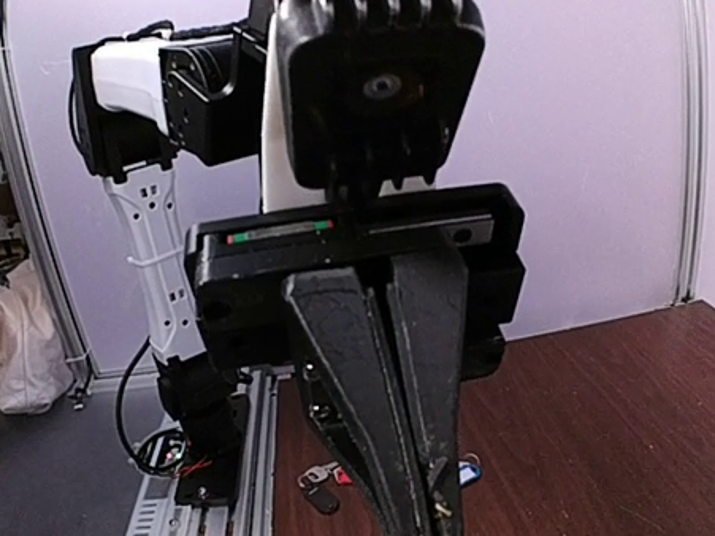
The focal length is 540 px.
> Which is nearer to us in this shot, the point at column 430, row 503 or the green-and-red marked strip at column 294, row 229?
Comparing the point at column 430, row 503 and the green-and-red marked strip at column 294, row 229, the smaller distance from the camera belongs to the point at column 430, row 503.
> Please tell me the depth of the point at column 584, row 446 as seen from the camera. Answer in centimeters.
The point at column 584, row 446 is at a depth of 52.9 centimeters.
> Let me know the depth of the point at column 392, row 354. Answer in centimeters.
The range from the camera to the point at column 392, row 354 is 13.5 centimeters.
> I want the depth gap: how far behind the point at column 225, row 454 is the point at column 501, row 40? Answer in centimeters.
Subtracting the depth of the point at column 225, row 454 from that of the point at column 501, row 40 gives 9.2 centimeters.
